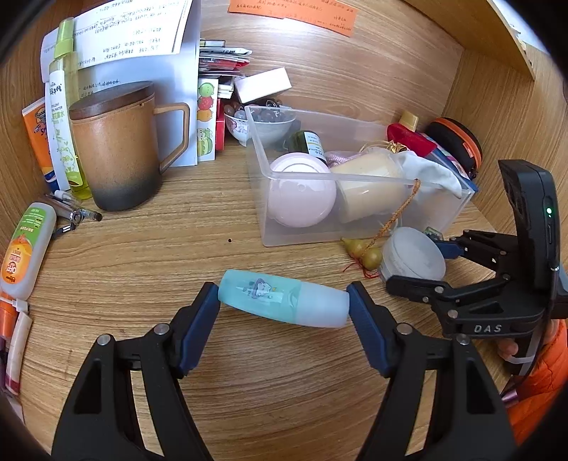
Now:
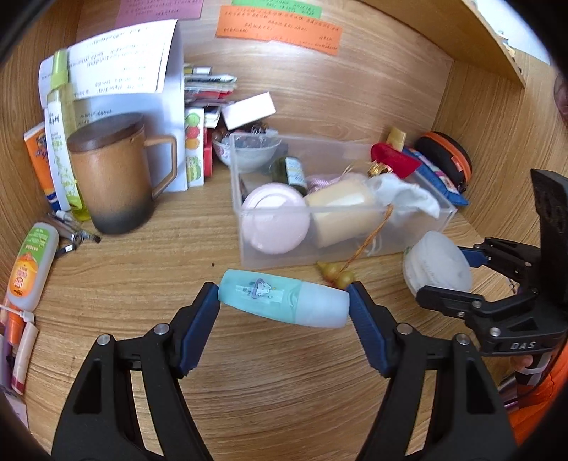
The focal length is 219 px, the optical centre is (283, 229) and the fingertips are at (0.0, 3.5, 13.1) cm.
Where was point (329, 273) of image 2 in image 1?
[354, 250]
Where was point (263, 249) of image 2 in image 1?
[286, 222]
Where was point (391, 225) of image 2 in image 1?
[414, 203]
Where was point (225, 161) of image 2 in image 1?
[237, 136]
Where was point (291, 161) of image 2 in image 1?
[310, 135]
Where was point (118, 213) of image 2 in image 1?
[123, 186]
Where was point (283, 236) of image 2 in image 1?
[309, 207]
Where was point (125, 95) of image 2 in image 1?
[136, 60]
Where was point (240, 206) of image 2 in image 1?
[268, 169]
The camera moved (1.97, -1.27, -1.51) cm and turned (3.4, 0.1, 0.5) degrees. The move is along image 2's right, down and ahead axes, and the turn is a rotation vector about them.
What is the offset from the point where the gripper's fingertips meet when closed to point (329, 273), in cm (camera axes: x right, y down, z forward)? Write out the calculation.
In image 1: (354, 250)
Lens distortion: too large to triangulate
Estimated depth ≈ 19.6 cm
Right of the camera ≈ 4.2 cm
Down from the camera ≈ 4.1 cm
From the fingertips = (right, down, depth) - fingertips = (4.2, 4.1, 19.6) - (0.0, 3.5, 13.1) = (4.2, 0.6, 6.5) cm
Is that point where the fingertips would close? no
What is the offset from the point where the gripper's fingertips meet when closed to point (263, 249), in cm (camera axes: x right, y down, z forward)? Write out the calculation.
In image 1: (286, 222)
Lens distortion: small
With the camera's turn undone = (286, 222) rotated by (-3.4, -0.1, -0.5) degrees = (286, 235)
Parallax in x = 286 - 263 = 23 px
Pixels from centre = 286 - 283 = 3 px
Depth = (focal length * move right - pixels from centre * move ahead) / parallax = (219 * 1.97 - 3 * (-1.51)) / 23 = (431.43 - (-4.53)) / 23 = 435.96 / 23 = 19.0 cm
Right of the camera = (x - centre x) * depth / focal length = (263 - 283) * 19.0 / 219 = -1.7 cm
Down from the camera = (y - centre y) * depth / focal length = (249 - 229) * 19.0 / 219 = 1.7 cm
From the fingertips = (right, down, depth) - fingertips = (-1.7, 1.7, 19.0) - (0.0, 3.5, 13.1) = (-1.7, -1.8, 5.9) cm
Is that point where the fingertips would close? no
